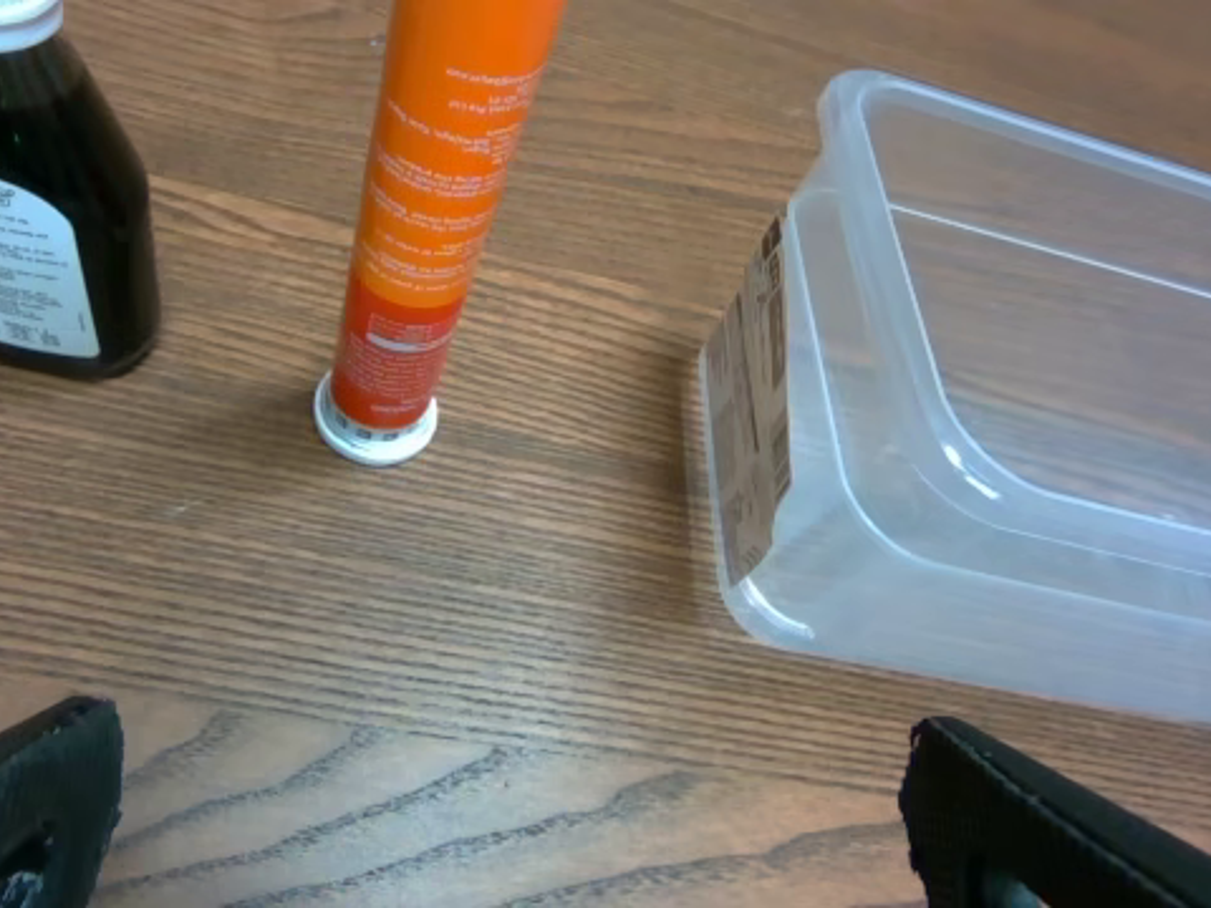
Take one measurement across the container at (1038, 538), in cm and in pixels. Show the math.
Physical size ≈ 15.5 cm
Edge pixels: (984, 685), (1079, 136)
Size in pixels = √((1079 − 984)² + (685 − 136)²) = 557 px
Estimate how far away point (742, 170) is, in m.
0.352
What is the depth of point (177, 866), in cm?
16.5
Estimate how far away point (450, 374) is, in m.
0.250
